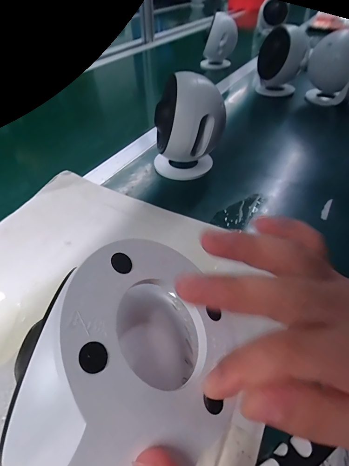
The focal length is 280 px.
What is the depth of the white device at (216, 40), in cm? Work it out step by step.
Opposite edges: (225, 12), (208, 70)
Real size ≈ 17.1 cm
Size in the image = sqrt((225 - 208)^2 + (70 - 12)^2) = 60 px
Depth = focal length * real size / size in the image = 280 * 17.1 / 60 = 79.8 cm
